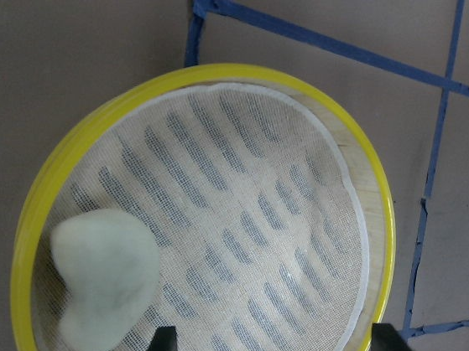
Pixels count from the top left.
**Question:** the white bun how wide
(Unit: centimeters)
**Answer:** 4.7

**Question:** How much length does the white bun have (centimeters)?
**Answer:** 7.5

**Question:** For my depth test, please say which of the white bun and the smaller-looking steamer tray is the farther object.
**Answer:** smaller-looking steamer tray

